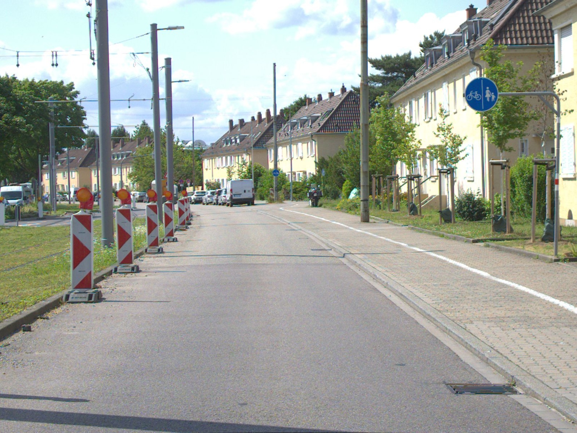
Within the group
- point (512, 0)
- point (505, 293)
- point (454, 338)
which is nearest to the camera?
point (454, 338)

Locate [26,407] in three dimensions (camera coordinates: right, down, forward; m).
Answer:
(-1.83, 1.32, 8.64)

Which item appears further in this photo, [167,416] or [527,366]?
[527,366]

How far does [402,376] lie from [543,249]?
14392 millimetres

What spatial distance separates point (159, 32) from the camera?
51851mm

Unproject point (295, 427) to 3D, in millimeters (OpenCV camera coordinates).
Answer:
(48, 1346, 7938)

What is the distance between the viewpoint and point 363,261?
79.7 feet

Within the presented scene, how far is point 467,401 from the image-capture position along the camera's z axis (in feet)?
29.1

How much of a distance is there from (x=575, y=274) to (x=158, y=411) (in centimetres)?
1191

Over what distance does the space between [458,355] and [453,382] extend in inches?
60.4

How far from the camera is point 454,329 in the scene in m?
13.0

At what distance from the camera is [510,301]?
1518 centimetres

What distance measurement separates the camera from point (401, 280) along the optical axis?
1867cm

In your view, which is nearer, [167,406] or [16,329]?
[167,406]

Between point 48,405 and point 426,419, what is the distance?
8.71 ft

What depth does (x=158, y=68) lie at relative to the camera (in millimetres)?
51880

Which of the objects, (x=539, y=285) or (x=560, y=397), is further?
(x=539, y=285)

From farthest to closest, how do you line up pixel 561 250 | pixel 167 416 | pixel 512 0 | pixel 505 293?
pixel 512 0, pixel 561 250, pixel 505 293, pixel 167 416

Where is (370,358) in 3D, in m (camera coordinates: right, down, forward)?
(0.74, 1.27, 11.19)

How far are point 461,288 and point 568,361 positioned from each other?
6.58 metres

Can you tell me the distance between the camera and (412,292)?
16.7 m

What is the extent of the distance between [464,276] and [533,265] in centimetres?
210

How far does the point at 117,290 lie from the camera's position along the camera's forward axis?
18574mm
